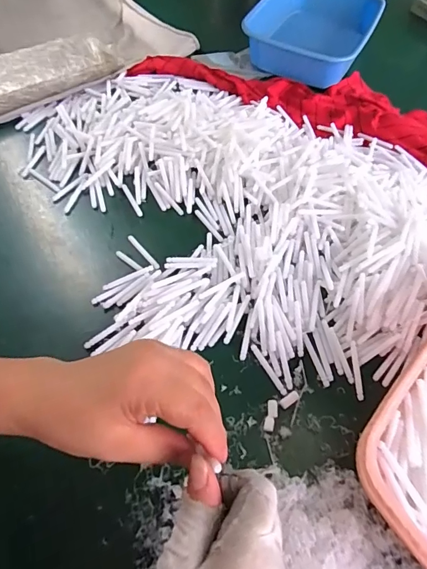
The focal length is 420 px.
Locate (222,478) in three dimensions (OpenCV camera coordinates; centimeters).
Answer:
(0.8, 11.8, 28.0)

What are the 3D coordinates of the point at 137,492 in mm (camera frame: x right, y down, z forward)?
(-61, 170, 385)

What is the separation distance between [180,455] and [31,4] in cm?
89.7

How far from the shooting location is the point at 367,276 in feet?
1.501

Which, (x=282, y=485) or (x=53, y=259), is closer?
(x=282, y=485)

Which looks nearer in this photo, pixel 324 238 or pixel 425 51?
pixel 324 238

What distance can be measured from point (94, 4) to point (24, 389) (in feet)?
2.613

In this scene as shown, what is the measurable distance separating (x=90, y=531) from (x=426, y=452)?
0.281m

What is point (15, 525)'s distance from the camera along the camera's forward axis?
0.377 m

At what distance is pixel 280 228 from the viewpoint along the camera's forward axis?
0.509m

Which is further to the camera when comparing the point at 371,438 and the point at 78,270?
the point at 78,270

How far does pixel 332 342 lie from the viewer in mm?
449

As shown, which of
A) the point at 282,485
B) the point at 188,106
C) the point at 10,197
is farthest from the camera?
the point at 188,106

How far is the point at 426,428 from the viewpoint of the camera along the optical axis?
0.363 meters

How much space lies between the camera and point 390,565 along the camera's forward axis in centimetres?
34.9

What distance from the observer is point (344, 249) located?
0.493m

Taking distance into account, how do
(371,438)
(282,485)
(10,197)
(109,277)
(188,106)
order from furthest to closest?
1. (188,106)
2. (10,197)
3. (109,277)
4. (282,485)
5. (371,438)

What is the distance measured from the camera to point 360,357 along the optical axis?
438 mm

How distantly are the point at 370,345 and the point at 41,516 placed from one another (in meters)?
0.332

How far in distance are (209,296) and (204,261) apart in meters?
0.048

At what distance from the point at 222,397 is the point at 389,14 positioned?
0.898m

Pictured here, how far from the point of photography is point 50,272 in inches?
19.40

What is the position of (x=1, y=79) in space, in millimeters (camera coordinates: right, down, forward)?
(-307, -304, 613)
